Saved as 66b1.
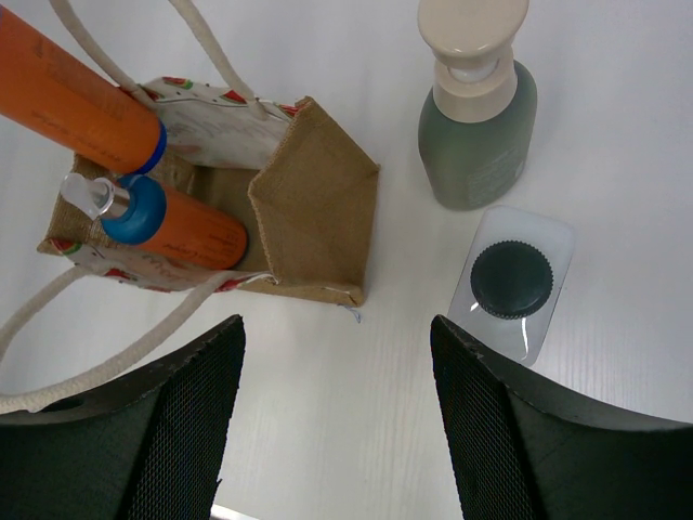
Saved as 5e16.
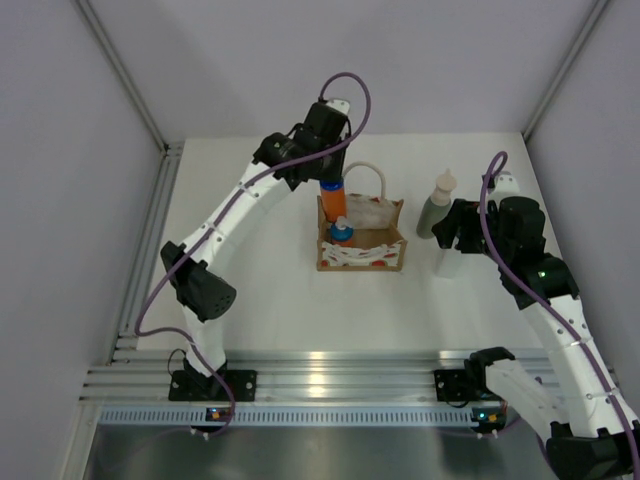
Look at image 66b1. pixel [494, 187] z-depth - 33.3 cm
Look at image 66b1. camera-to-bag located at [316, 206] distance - 32.0 cm
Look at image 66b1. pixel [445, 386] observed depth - 12.6 cm
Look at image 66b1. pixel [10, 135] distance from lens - 58.9 cm
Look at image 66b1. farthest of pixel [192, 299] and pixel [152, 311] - pixel [152, 311]
